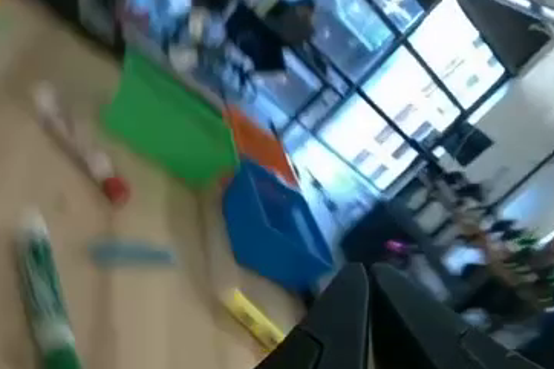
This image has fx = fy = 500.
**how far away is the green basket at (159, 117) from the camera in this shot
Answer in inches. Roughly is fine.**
20 in from the camera.

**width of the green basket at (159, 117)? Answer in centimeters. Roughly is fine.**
roughly 14 cm

